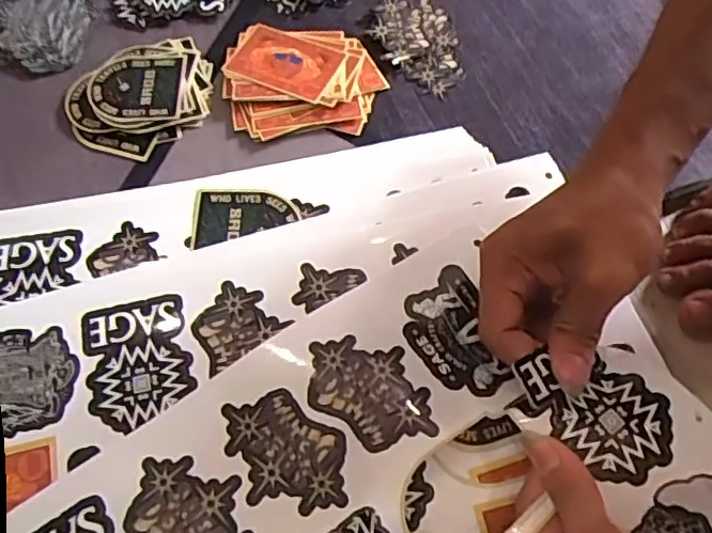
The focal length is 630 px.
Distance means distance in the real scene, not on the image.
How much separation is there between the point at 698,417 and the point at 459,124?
0.248 meters

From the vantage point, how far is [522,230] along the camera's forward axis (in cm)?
32.0

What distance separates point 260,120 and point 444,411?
24.4 centimetres

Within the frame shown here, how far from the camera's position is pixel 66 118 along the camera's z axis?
1.481 feet

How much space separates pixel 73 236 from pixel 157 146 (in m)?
0.095

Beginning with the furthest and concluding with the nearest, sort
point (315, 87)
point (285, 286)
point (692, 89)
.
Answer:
point (315, 87)
point (285, 286)
point (692, 89)

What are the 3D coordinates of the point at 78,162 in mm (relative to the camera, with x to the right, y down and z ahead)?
(-195, -73, 442)

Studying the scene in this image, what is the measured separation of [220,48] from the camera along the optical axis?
481 millimetres

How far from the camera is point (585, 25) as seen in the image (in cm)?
49.6

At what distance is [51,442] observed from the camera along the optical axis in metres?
0.335

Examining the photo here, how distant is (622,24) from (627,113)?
0.719ft

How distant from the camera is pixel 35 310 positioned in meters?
0.365

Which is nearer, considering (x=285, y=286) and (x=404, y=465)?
(x=404, y=465)

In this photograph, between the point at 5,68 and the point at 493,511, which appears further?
the point at 5,68

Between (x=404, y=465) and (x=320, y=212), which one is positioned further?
(x=320, y=212)

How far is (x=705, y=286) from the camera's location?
39.1 cm

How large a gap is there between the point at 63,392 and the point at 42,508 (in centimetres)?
5.9

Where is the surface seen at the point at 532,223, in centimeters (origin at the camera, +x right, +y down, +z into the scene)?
(8.9, -2.2, 32.0)

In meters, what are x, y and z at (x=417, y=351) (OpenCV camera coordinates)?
(0.034, 0.047, 0.352)

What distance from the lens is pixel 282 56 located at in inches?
18.49

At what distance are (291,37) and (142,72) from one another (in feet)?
0.369

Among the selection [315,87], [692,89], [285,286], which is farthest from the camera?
[315,87]

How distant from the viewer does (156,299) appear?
0.367m
